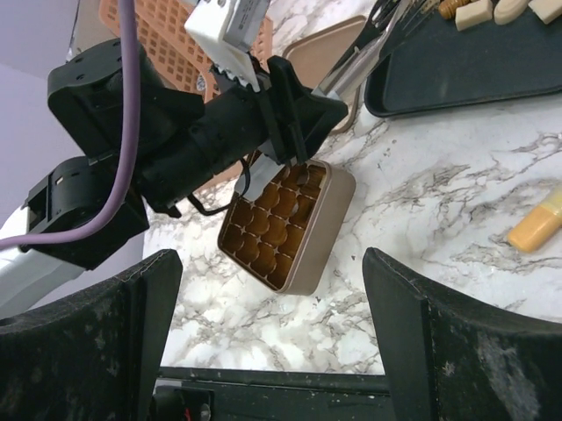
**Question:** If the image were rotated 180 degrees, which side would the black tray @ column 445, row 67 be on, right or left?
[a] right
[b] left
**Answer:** [b]

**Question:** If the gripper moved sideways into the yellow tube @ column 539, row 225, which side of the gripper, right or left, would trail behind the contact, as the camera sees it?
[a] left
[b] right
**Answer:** [a]

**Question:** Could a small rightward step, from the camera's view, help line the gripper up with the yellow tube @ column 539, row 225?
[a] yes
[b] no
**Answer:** [a]

